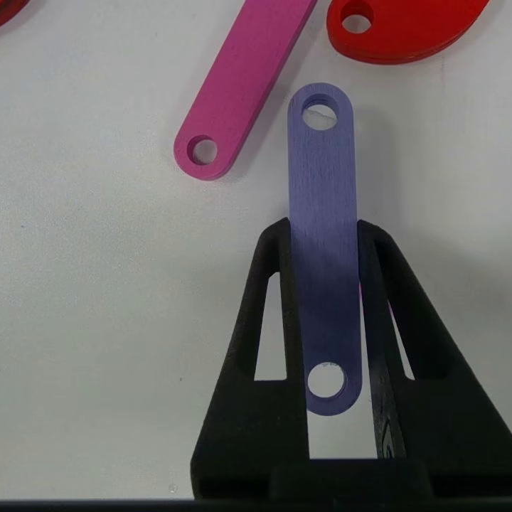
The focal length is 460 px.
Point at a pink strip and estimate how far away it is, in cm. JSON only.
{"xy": [240, 86], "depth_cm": 13.9}
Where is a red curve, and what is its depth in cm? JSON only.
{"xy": [407, 28], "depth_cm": 14.1}
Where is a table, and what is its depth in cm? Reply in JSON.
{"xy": [17, 284], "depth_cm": 14.6}
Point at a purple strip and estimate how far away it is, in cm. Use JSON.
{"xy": [322, 212], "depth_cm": 11.8}
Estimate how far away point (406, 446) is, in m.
0.07
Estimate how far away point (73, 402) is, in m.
0.15
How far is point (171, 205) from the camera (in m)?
0.15
